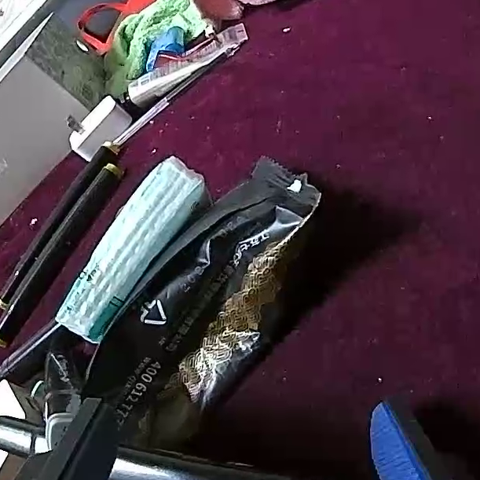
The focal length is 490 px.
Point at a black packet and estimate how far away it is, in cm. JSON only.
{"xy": [246, 240], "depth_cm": 15.8}
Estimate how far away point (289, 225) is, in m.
0.151
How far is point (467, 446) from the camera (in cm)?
11.1
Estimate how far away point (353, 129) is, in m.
0.200
